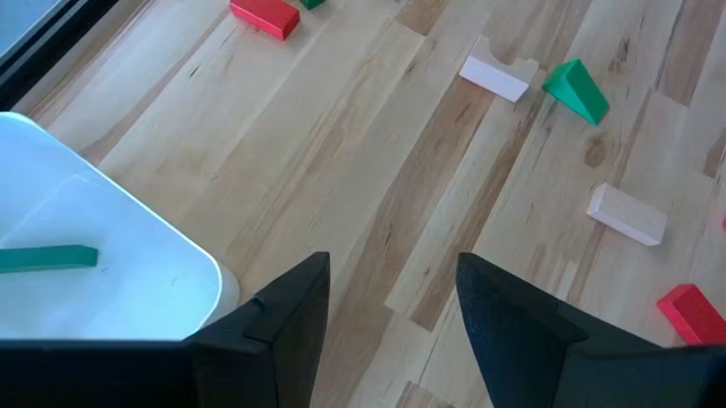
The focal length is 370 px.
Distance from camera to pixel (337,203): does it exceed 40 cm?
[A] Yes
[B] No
[B]
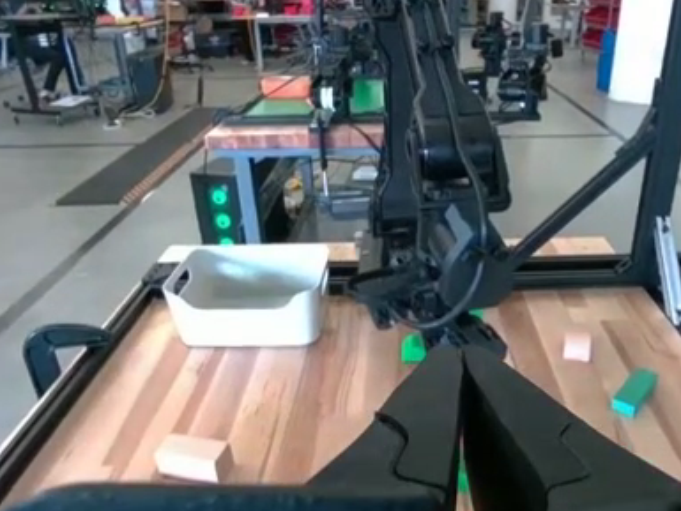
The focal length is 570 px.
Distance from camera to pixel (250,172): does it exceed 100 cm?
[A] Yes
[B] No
[A]
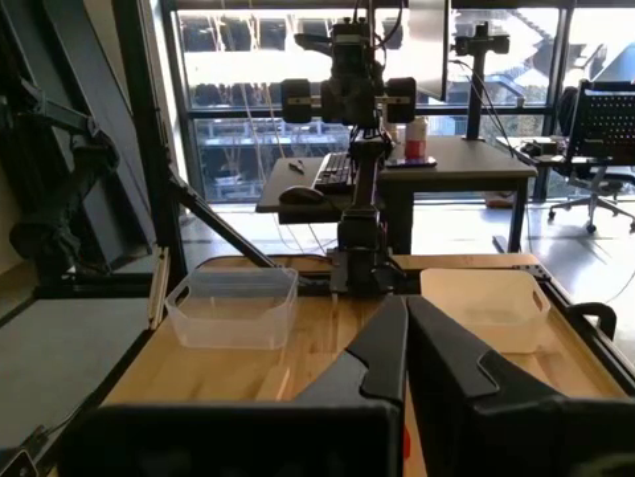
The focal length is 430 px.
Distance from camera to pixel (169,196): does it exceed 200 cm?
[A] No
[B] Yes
[A]
